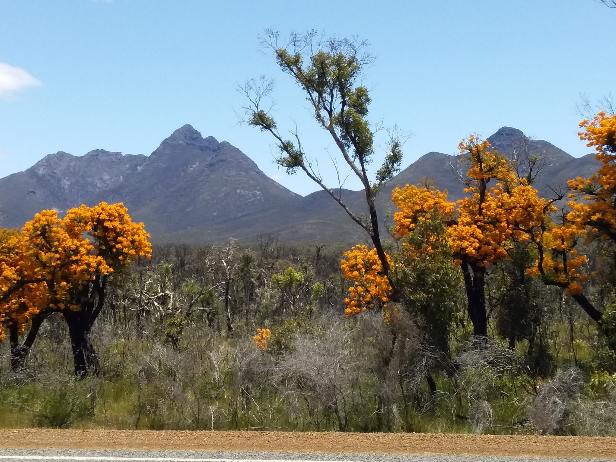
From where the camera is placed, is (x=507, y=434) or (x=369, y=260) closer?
(x=507, y=434)

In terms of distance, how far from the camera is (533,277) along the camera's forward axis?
59.7ft

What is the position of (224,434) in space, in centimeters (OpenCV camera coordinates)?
(-149, 364, 951)

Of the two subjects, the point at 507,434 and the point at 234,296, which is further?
the point at 234,296

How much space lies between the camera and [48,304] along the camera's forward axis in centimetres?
1695

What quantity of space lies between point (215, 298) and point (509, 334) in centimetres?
2045

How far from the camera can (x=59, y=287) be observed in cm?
1681

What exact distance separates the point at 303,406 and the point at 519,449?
6292mm

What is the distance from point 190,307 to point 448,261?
16651 millimetres

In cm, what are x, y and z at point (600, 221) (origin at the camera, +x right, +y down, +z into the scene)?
(868, -28, 1574)

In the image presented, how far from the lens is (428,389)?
14.3m

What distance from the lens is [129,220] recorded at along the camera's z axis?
18.1 m

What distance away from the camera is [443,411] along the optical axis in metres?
13.6

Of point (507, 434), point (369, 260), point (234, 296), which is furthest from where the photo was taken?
point (234, 296)

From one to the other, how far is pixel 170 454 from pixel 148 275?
95.6 feet

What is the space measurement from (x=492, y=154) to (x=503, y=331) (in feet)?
20.8

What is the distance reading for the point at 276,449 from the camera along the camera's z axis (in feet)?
27.7

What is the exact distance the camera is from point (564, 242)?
1709cm

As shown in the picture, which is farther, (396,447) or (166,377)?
(166,377)

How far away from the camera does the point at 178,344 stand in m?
21.1

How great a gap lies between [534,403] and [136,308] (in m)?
23.9

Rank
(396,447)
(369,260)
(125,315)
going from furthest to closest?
1. (125,315)
2. (369,260)
3. (396,447)

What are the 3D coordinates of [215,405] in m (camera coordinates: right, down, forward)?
(-2.32, 4.38, 13.30)
